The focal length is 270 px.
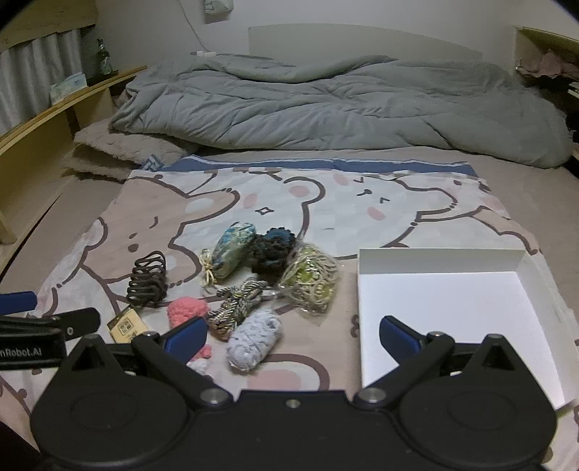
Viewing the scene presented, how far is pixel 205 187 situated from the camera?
0.61 meters

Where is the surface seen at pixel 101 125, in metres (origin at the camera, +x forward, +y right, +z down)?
(0.656, -0.651, -0.422)

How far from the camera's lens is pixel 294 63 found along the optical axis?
102.5 cm

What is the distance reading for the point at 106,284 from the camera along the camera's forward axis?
0.41 metres

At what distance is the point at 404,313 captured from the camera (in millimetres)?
345

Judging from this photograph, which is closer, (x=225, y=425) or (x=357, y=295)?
(x=225, y=425)

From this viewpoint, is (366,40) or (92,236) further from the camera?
(366,40)

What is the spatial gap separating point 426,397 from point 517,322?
407 millimetres

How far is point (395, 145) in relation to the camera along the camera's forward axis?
75.2cm

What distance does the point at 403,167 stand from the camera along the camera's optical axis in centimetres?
64.1

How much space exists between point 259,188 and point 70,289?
462 mm

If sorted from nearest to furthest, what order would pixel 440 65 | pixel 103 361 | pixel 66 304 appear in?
pixel 103 361
pixel 66 304
pixel 440 65

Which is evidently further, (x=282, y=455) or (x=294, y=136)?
(x=294, y=136)

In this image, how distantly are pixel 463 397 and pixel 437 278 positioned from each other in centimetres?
38.2

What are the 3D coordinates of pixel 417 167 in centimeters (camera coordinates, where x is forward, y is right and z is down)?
(63.9, 32.3, -22.3)

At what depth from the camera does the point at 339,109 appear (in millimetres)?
754

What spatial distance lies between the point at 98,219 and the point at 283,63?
3.251 ft

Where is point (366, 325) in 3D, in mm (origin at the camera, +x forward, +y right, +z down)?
(339, 94, 97)

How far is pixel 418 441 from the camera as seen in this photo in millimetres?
39

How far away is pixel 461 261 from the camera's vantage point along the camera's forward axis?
0.37 metres

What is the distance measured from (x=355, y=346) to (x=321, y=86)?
0.94m

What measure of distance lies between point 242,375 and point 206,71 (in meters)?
1.03

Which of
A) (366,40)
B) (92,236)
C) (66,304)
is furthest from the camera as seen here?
(366,40)
